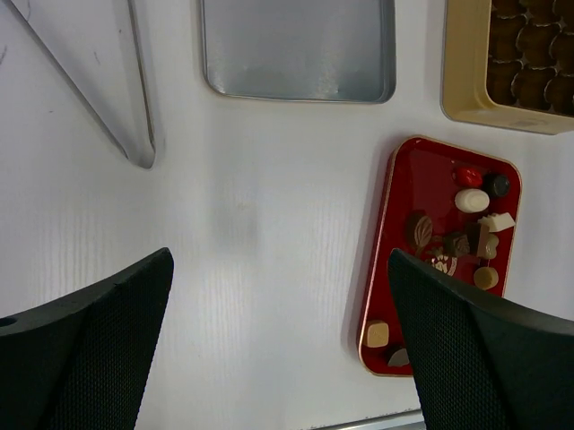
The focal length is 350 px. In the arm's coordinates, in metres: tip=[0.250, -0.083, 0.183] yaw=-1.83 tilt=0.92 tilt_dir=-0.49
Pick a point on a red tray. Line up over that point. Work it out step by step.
Red tray: at (419, 179)
Going straight down, the gripper lands at: (227, 238)
Offset right in the picture ≈ 0.198 m
Offset up in the picture ≈ 0.059 m
Picture right, in the arm's axes = (cos(yaw), sin(yaw)) = (cos(-1.83), sin(-1.83)) = (-0.256, -0.967)
Picture up, in the arm's axes = (-sin(yaw), cos(yaw)) = (0.967, -0.256)
Move = offset right × picture right + offset up × picture up = 0.198 × (-0.256, -0.967) + 0.059 × (0.967, -0.256) = (0.006, -0.207) m
Goal = tip + move = (0.250, -0.083) + (0.006, -0.207) = (0.256, -0.290) m
Length of the move = √(0.006² + (-0.207)²) = 0.207 m
Lined up already (within 0.02 m)? 0.207 ≥ 0.02, so no
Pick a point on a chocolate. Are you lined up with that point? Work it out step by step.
Chocolate: at (477, 232)
Going straight down, the gripper lands at: (227, 238)
Offset right in the picture ≈ 0.259 m
Offset up in the picture ≈ 0.002 m
Picture right, in the arm's axes = (cos(yaw), sin(yaw)) = (cos(-1.83), sin(-1.83)) = (-0.256, -0.967)
Picture up, in the arm's axes = (-sin(yaw), cos(yaw)) = (0.967, -0.256)
Move = offset right × picture right + offset up × picture up = 0.259 × (-0.256, -0.967) + 0.002 × (0.967, -0.256) = (-0.064, -0.251) m
Goal = tip + move = (0.250, -0.083) + (-0.064, -0.251) = (0.186, -0.334) m
Length of the move = √((-0.064)² + (-0.251)²) = 0.259 m
Lined up (within 0.02 m)? 0.259 ≥ 0.02, so no
